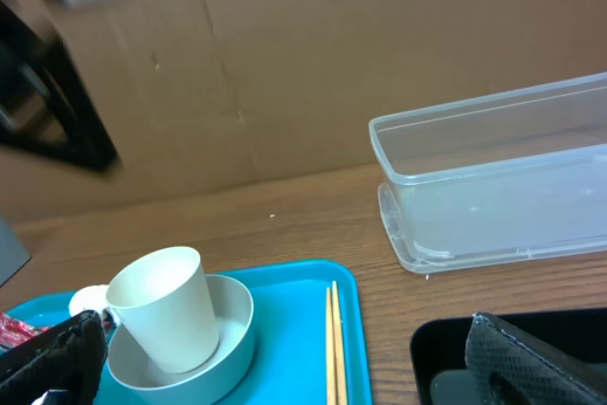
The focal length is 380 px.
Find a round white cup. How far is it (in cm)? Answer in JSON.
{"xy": [159, 300], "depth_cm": 27.3}
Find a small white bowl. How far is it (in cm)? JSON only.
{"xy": [198, 386], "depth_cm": 26.8}
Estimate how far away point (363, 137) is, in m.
0.605
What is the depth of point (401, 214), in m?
0.360
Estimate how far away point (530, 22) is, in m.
0.509
